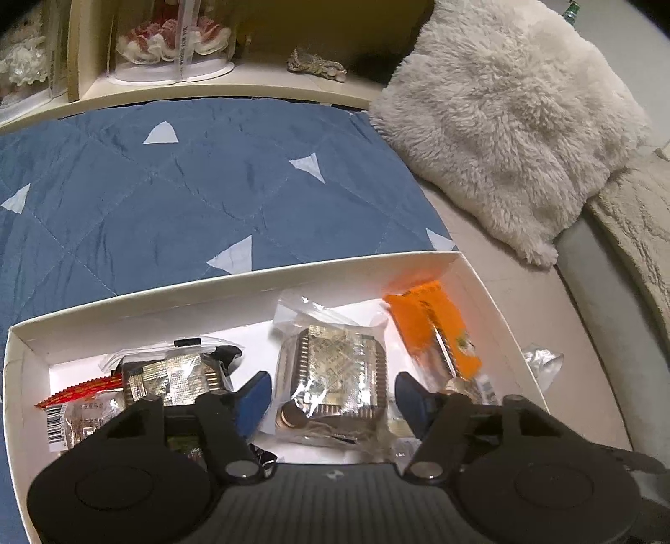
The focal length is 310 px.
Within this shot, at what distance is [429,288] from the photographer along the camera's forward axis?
0.245m

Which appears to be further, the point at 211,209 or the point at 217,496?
the point at 211,209

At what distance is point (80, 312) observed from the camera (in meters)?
0.118

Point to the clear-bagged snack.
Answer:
(331, 368)

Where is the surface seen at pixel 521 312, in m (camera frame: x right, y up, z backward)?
(0.232, -0.007, -0.337)

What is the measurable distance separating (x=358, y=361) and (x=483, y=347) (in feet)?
0.412

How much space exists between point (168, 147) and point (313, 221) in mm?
161

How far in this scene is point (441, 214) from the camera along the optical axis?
1.201 feet

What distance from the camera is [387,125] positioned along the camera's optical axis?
351 mm

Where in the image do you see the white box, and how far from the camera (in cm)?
(234, 289), 16.4 cm

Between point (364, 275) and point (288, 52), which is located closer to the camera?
point (364, 275)

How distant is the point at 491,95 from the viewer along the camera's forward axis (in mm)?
269

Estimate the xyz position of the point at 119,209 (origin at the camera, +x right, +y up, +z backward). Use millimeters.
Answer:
(-168, 76, -194)

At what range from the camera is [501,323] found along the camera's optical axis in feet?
0.710

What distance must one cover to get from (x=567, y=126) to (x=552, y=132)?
0.084 feet

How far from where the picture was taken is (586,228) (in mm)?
371

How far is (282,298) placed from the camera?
7.45 inches

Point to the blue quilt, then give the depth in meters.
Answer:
(167, 201), 0.213 meters

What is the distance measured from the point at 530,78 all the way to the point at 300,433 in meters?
0.417

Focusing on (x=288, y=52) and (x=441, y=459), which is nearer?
(x=441, y=459)
